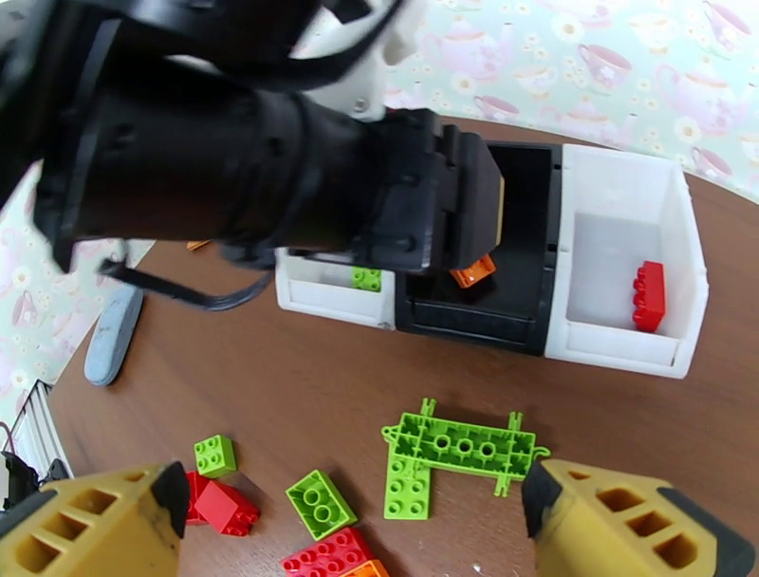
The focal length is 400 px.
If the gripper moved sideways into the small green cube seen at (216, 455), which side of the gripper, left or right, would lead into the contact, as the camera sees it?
left
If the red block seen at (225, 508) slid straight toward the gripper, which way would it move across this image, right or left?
right
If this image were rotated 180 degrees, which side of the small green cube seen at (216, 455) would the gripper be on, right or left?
left
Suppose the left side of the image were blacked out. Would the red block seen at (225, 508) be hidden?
yes
